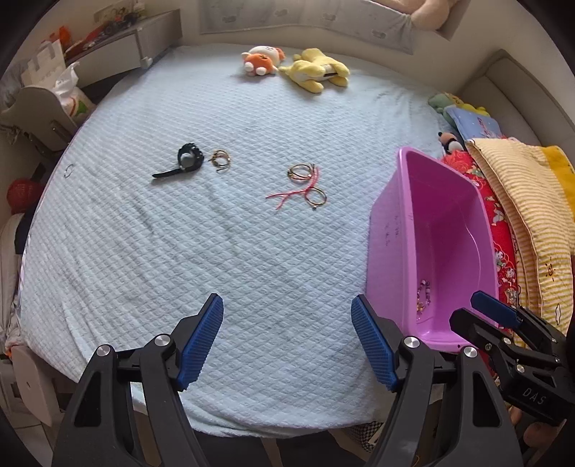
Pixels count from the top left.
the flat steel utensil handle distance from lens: can't see any flat steel utensil handle
pixel of the pink plastic tub: (431,230)
the black watch observed depth: 18.8 inches
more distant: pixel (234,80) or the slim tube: not in view
relative depth pixel (202,164) wrt pixel (187,249): 3.2 inches
